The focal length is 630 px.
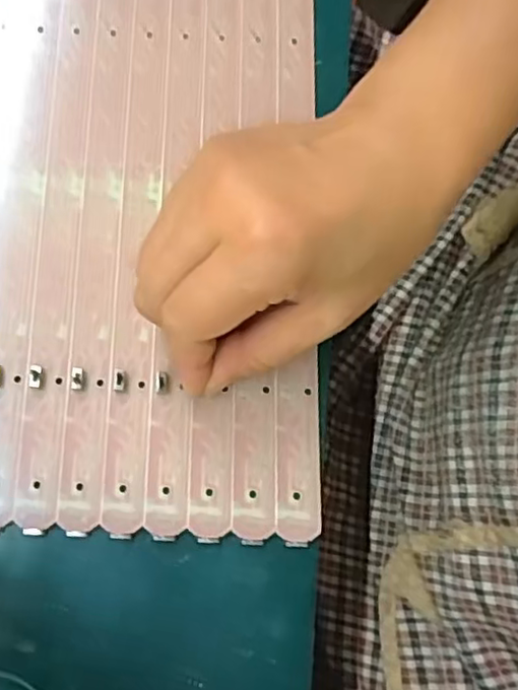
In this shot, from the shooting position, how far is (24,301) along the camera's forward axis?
0.258 meters

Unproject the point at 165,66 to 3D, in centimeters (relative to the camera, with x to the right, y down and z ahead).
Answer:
(-4.7, -13.1, 29.7)

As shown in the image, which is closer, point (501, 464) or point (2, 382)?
point (2, 382)

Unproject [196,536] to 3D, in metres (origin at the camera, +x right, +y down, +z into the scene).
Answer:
(-0.027, 0.075, 0.246)

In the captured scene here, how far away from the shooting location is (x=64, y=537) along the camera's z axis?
9.43 inches

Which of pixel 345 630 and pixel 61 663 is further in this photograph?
pixel 345 630

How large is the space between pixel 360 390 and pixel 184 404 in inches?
6.64

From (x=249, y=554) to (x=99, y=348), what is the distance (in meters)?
0.102

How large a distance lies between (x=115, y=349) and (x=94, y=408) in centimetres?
2.6

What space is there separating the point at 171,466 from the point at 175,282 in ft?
0.262

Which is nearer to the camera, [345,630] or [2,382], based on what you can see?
[2,382]

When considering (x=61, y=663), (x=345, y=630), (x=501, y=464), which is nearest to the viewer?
(x=61, y=663)

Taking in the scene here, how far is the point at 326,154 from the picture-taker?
8.52 inches

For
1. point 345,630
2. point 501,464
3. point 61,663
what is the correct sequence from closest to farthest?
point 61,663, point 501,464, point 345,630

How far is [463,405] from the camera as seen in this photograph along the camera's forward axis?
1.077ft

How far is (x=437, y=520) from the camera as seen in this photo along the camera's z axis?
1.111ft

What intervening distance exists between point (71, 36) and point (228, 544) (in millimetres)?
241

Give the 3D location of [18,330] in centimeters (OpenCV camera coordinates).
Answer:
(-10.3, -0.6, 25.5)

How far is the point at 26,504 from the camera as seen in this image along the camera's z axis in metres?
0.240

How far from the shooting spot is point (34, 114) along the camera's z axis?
0.910 feet

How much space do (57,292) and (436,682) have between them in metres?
0.274

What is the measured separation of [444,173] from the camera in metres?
0.221

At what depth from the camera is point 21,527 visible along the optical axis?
0.238 m
